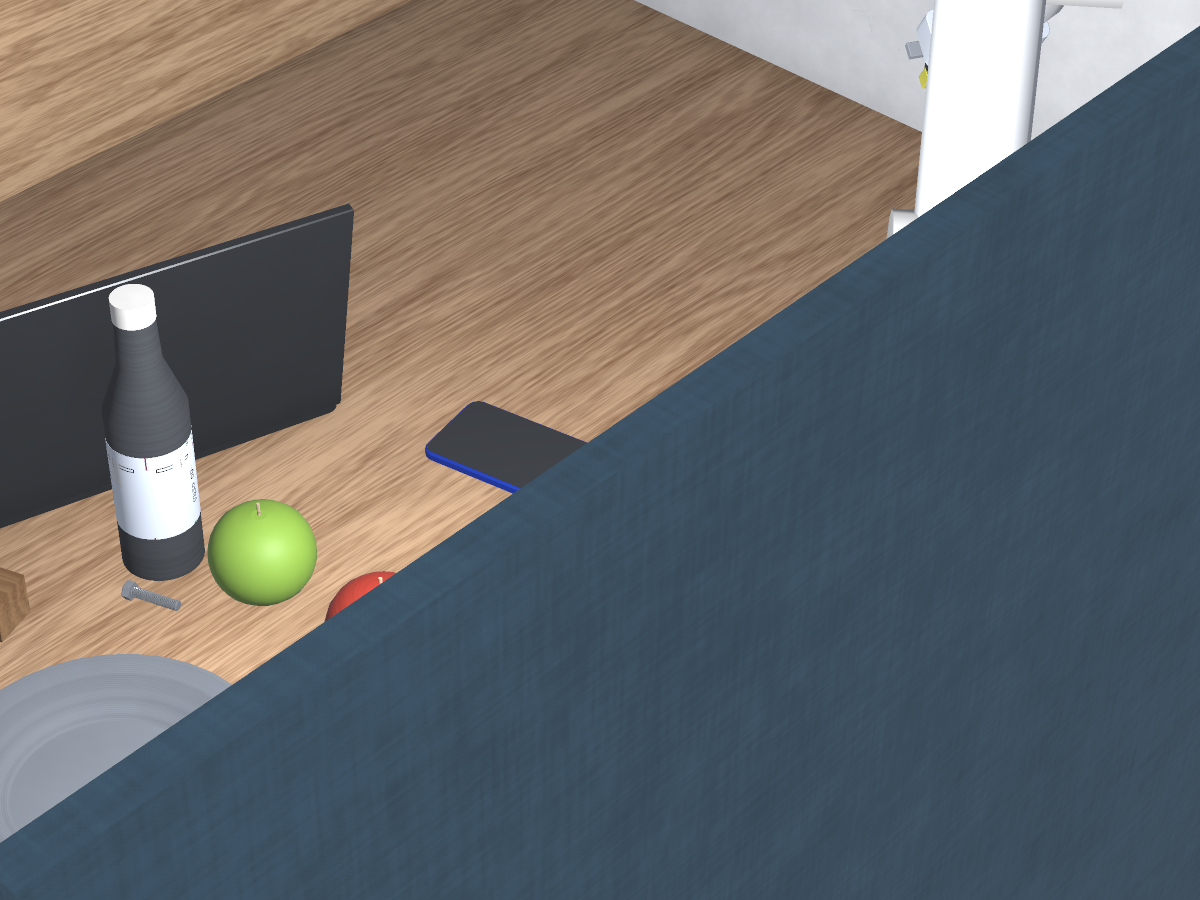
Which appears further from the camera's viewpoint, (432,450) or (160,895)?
(432,450)

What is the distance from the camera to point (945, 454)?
3.753ft

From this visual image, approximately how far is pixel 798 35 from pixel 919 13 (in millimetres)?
152

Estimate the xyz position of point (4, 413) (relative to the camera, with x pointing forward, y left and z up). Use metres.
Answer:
(1.692, 0.418, 0.026)

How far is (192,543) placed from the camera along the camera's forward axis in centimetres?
173.8

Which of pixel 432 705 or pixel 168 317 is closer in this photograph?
pixel 432 705

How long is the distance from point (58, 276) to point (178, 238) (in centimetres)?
11.0

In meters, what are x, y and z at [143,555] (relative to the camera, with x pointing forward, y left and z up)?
(1.728, 0.327, -0.076)

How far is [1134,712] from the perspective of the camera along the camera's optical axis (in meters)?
1.549

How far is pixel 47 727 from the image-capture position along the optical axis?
1618 millimetres

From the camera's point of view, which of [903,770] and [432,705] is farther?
[903,770]

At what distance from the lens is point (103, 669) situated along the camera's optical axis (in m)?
1.646

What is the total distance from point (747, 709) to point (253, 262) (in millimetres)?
734

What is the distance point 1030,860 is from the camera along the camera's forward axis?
4.997 ft

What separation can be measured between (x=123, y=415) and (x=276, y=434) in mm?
235

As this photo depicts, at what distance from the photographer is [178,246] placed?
6.785ft

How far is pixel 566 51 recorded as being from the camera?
2336 mm
